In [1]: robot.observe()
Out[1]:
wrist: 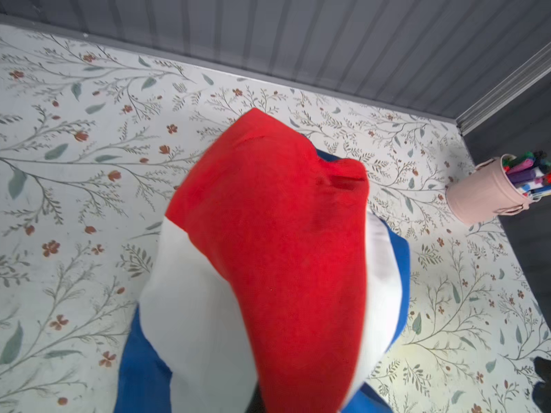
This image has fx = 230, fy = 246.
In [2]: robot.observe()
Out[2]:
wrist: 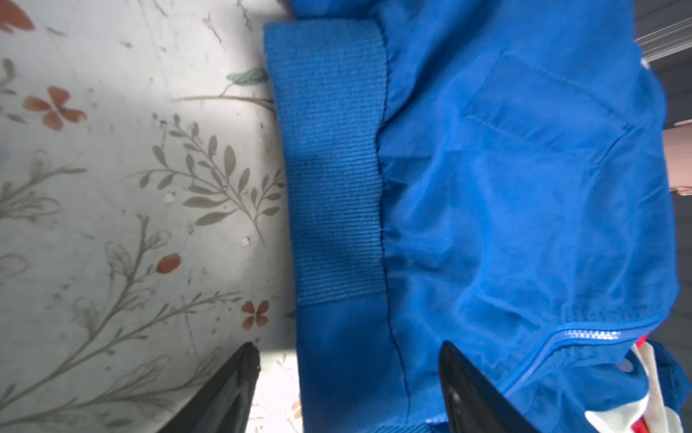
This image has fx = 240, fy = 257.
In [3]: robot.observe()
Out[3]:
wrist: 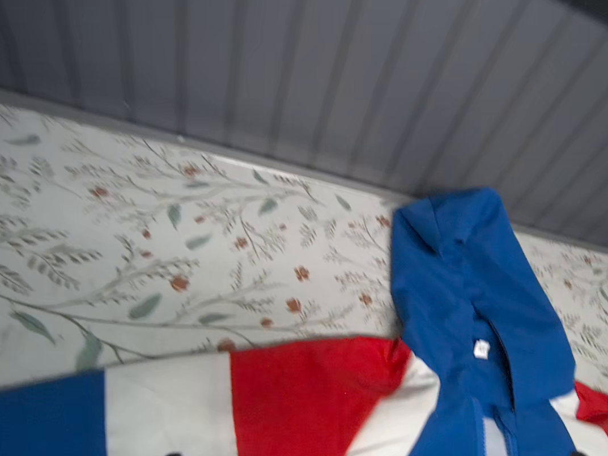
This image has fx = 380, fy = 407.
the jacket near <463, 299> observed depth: 40 cm.
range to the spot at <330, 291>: 41 cm.
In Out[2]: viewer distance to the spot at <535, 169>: 11 cm.
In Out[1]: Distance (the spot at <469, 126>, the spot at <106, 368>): 93 cm.
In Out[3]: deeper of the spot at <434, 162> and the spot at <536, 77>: The spot at <434, 162>.
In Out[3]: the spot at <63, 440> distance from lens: 28 cm.
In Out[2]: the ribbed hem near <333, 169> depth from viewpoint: 10 cm.
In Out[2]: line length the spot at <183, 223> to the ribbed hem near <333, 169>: 6 cm.
